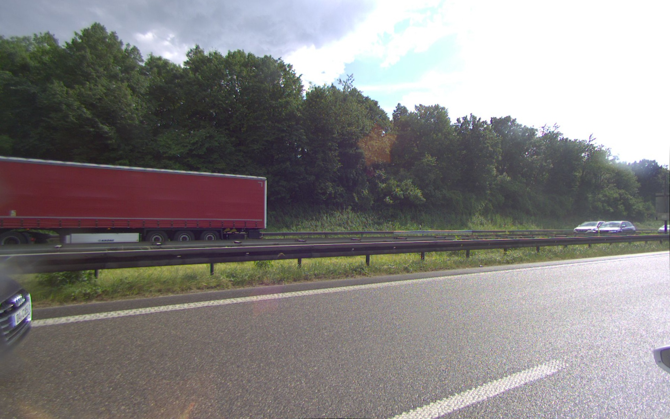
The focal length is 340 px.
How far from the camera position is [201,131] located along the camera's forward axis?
32.0m

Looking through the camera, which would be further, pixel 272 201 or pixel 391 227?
pixel 391 227

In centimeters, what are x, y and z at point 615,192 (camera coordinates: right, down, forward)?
(6178, -412, 7628)

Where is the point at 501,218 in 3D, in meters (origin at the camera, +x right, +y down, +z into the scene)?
(25.04, 0.98, 52.57)

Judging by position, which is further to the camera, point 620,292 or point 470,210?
point 470,210

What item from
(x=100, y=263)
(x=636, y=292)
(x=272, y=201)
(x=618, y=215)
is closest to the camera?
(x=100, y=263)

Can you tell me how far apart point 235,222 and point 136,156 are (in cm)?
1718

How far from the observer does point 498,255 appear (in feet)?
36.4

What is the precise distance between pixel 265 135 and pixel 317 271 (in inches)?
1159

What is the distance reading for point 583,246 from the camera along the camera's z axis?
13.9 meters

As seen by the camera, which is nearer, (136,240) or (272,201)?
(136,240)

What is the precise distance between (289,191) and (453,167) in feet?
121

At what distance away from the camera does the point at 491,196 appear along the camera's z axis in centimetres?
5381

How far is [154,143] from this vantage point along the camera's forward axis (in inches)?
1230

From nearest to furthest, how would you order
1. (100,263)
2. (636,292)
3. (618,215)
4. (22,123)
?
(100,263), (636,292), (22,123), (618,215)

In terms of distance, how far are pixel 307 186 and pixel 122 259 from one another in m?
32.7

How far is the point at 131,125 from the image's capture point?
2956cm

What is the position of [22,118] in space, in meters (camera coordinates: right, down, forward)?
(-26.30, -7.47, 28.68)

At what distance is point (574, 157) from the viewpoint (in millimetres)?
70372

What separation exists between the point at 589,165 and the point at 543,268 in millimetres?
71301

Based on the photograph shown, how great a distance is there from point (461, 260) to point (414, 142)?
45.4 m

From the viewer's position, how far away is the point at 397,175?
4668 centimetres

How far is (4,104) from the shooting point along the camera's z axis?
3225 centimetres
